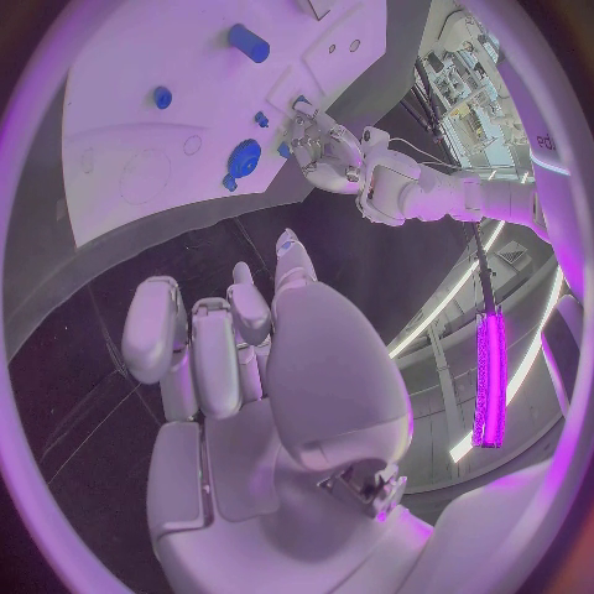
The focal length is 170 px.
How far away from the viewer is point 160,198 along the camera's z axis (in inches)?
6.43

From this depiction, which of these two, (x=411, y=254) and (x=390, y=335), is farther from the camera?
(x=390, y=335)

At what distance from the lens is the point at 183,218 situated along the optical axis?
0.786ft

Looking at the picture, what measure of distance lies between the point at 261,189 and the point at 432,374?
3021mm

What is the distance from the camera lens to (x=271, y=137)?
241 millimetres

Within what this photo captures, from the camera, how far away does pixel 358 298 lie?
43.50 inches

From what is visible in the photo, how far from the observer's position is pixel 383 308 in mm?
1103

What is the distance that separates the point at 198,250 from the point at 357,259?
940mm

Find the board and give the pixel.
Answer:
(124,161)

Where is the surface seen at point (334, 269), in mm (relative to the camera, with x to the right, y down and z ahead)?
(282, -145, 1062)

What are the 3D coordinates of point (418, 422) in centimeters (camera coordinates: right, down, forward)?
(205.5, 162.8, 192.4)

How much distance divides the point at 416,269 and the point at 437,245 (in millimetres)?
236

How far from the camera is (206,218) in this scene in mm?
300

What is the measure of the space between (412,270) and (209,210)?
4.082ft

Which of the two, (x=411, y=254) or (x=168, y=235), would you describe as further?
(x=411, y=254)

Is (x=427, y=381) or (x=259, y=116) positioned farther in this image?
(x=427, y=381)

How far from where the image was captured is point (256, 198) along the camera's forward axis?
408 millimetres

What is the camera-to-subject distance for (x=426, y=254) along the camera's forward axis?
0.950m
